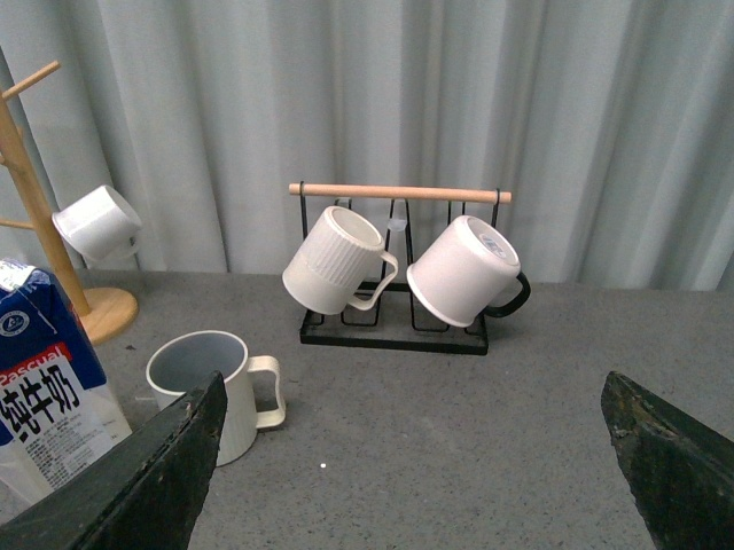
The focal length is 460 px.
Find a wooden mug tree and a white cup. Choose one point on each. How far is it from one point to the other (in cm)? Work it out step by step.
Wooden mug tree: at (106, 309), depth ≈ 60.5 cm
White cup: at (337, 254), depth ≈ 47.5 cm
Gap across the image ≈ 32.5 cm
Depth gap = 60.5 - 47.5 = 13.0 cm
Total distance = √(gap across the image² + depth gap²) = √(32.5² + 13.0²) = 35.0 cm
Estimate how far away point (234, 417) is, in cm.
39.1
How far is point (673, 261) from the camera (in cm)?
68.1
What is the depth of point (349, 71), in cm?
57.4
